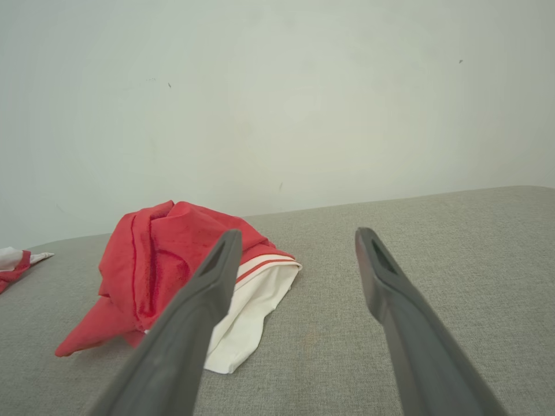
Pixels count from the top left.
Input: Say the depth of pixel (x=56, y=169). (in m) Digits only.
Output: 0.745
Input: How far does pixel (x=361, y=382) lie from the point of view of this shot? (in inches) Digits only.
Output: 7.3
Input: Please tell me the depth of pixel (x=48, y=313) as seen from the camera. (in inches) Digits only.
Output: 13.4
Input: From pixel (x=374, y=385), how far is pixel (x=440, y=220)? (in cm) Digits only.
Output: 26.0
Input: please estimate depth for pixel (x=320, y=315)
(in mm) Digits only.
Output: 246
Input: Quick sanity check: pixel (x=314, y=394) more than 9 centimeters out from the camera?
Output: yep
